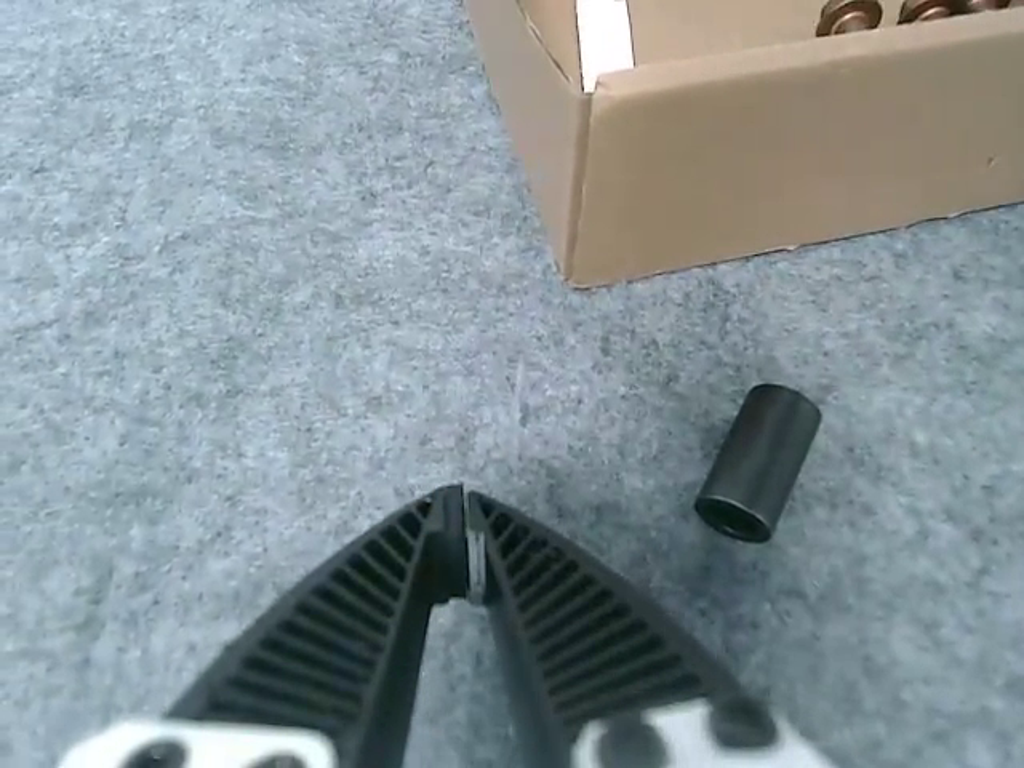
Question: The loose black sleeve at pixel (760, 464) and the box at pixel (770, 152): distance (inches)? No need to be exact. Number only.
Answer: 3

